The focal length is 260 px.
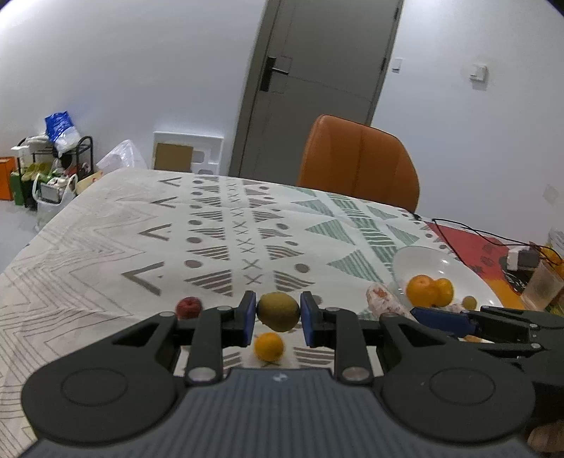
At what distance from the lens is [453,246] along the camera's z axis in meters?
0.520

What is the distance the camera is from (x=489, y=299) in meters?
0.295

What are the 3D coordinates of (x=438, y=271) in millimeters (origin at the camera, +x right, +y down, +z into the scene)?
(246, 55, 351)

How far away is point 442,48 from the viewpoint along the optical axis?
3.068 feet

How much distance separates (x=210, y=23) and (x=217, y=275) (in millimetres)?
1632

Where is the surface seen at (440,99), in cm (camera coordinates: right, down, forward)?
(82.6, -70.2, 102.9)

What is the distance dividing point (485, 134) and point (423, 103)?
1.594 ft

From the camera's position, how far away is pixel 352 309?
0.272 metres

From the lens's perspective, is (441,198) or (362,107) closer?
(441,198)

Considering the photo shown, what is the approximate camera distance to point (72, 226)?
266mm

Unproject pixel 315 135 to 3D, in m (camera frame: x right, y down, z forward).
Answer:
(0.104, -0.289, 0.716)

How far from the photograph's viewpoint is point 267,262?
298 millimetres

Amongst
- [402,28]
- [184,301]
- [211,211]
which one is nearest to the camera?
[184,301]

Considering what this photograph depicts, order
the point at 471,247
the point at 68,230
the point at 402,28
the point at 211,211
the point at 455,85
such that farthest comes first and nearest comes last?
the point at 402,28, the point at 455,85, the point at 471,247, the point at 211,211, the point at 68,230

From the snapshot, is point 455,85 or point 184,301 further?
point 455,85

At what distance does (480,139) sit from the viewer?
0.814 m

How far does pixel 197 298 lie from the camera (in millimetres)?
219

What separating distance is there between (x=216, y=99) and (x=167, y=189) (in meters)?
1.300

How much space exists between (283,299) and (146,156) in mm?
1743

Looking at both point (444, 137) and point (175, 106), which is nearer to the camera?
point (444, 137)

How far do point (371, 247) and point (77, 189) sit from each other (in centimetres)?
163.0

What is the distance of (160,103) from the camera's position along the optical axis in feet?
4.521

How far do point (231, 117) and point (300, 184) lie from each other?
1075 millimetres
